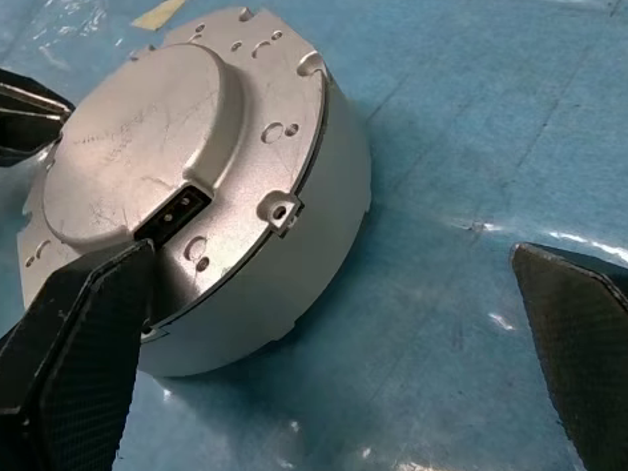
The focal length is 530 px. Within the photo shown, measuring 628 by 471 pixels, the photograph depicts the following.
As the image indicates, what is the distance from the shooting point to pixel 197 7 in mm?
233

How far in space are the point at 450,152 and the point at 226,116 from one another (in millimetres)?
59

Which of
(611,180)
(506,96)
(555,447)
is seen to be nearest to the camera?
(555,447)

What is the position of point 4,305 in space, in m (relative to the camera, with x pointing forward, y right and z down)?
(0.177, -0.109, 0.025)

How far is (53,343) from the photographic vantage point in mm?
62

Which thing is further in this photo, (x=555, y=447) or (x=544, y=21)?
(x=544, y=21)

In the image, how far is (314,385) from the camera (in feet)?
0.379

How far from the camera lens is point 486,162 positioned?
0.127 metres

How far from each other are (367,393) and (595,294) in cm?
4.9

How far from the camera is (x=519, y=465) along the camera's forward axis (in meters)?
0.094

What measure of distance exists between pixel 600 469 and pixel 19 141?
162 millimetres

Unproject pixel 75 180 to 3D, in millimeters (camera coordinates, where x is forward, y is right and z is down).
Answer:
(117, -55, -13)

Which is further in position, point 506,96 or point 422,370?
point 506,96

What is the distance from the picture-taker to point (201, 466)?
116mm

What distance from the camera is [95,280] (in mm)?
74

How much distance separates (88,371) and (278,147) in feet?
0.175

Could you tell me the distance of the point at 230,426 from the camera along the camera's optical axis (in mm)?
119

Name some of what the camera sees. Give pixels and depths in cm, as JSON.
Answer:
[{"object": "motor housing", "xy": [321, 221], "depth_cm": 10.2}]
